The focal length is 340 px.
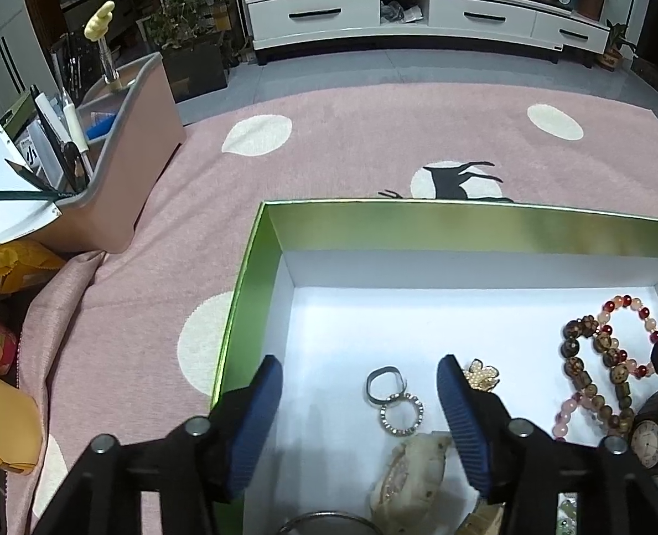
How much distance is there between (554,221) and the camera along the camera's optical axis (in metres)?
0.134

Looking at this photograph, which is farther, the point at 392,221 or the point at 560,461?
the point at 392,221

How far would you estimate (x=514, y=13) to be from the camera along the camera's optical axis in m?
1.161

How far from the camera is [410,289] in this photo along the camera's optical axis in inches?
7.63

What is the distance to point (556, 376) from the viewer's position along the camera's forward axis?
15.3cm

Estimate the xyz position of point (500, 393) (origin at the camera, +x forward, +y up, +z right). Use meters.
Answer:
(0.154, -0.067, 0.089)

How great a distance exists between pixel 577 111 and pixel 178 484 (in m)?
0.484

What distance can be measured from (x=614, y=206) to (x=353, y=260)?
0.810ft

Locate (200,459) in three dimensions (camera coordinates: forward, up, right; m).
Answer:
(0.067, -0.044, -0.031)

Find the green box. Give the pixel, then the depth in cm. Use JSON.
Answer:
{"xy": [485, 225], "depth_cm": 14.3}

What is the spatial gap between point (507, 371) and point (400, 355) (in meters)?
0.061

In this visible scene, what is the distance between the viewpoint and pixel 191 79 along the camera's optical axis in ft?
4.189

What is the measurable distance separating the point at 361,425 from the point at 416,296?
80 millimetres

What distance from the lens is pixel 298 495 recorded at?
0.138 m

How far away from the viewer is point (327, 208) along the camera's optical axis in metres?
0.145

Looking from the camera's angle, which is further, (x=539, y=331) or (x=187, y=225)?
(x=187, y=225)

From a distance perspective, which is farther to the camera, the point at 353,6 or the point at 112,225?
the point at 353,6

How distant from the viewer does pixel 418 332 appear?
0.180 meters
